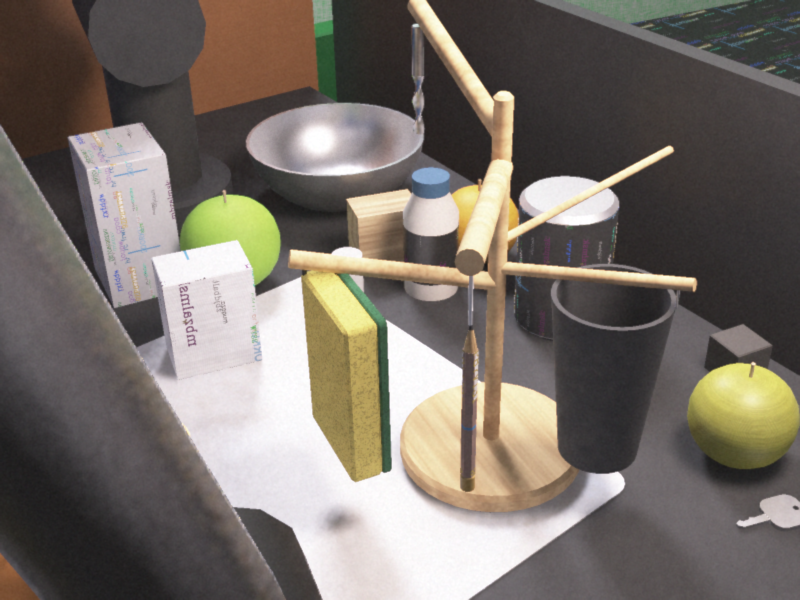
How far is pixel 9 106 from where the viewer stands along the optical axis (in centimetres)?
107.9

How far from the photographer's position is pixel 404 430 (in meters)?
0.696

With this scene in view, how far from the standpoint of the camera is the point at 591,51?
0.910 metres

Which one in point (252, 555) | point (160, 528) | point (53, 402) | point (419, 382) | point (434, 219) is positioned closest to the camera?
point (53, 402)

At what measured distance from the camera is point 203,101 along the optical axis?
47.34 inches

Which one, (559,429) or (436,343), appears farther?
(436,343)

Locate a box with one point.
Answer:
[208,309]

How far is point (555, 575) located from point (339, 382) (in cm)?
17.1

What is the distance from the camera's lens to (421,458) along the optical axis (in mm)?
672

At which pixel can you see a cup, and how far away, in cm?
(606, 366), 57.2 cm

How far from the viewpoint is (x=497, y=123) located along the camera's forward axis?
22.25 inches

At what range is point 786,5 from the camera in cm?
425.7

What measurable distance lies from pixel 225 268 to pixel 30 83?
470mm

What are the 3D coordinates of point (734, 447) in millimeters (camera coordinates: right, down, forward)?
(210, 93, 649)

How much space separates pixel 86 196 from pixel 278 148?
256mm

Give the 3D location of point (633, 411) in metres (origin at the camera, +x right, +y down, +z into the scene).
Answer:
(0.135, 0.064, 0.596)

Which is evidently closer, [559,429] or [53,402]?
[53,402]

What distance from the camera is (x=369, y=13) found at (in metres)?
1.198

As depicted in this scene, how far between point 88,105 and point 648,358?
77.0 cm
